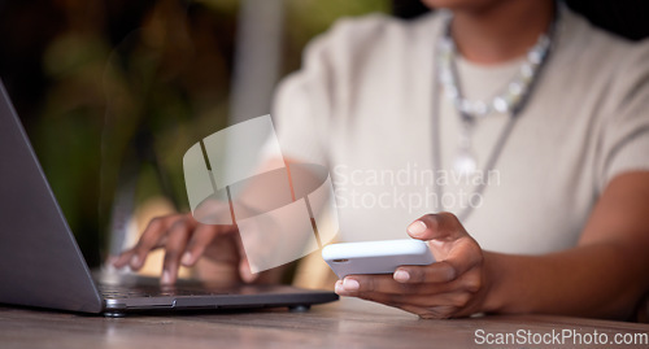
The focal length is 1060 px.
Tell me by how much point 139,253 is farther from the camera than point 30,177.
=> Around 0.374 m
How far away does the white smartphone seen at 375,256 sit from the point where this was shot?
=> Around 0.826 m
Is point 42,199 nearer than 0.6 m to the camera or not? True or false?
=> False
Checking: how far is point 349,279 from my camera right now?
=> Around 0.867 m
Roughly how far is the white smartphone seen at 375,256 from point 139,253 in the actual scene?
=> Around 0.435 m
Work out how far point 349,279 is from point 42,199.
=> Around 0.252 m
